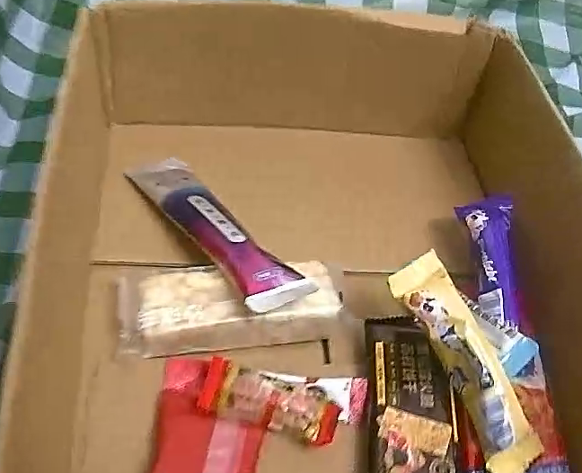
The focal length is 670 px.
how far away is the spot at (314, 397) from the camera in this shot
The depth is 317 mm.

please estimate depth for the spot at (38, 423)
Approximately 234 mm.

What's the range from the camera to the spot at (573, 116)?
Its depth is about 551 mm.

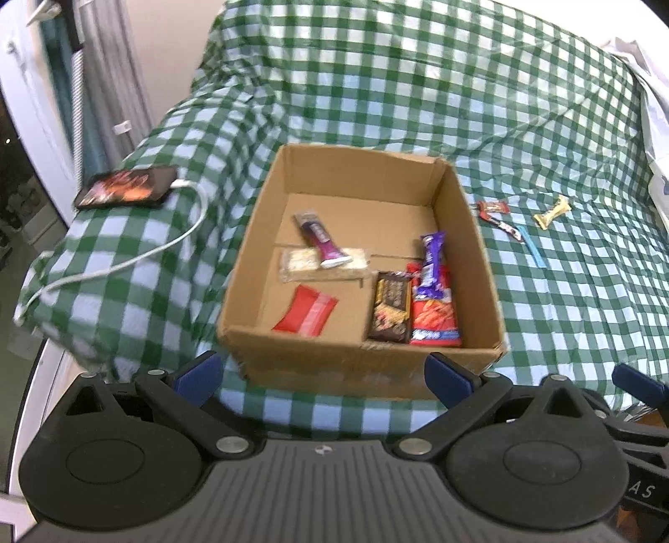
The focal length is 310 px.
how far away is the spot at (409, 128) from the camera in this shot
The depth is 622 mm.

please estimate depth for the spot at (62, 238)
Approximately 806 mm.

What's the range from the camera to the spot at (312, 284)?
Its depth is about 412 mm.

